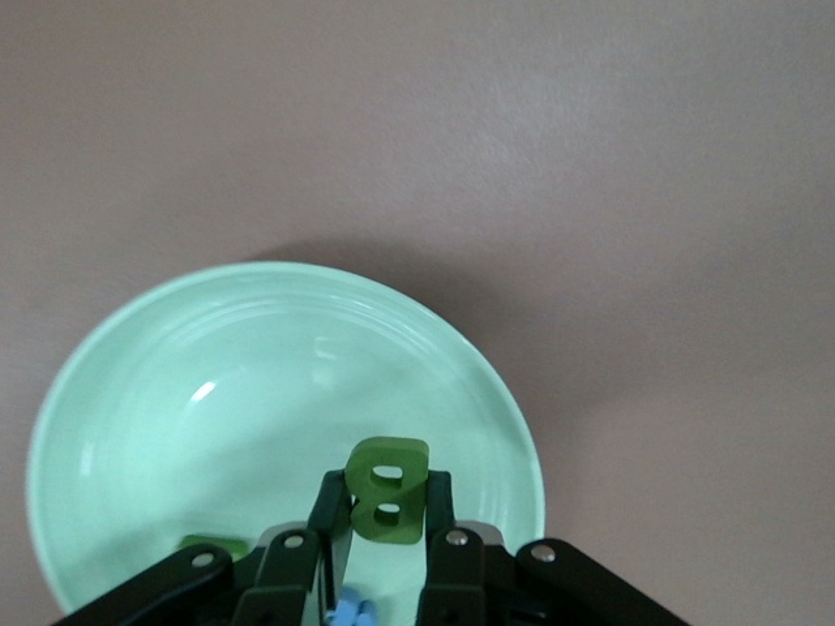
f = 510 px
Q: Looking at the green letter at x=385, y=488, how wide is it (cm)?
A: Something like 2 centimeters.
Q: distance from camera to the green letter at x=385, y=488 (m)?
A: Depth: 0.15 meters.
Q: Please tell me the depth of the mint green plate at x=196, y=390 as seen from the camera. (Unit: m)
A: Close to 0.21 meters.
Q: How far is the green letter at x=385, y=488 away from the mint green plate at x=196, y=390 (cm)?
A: That's roughly 10 centimeters.
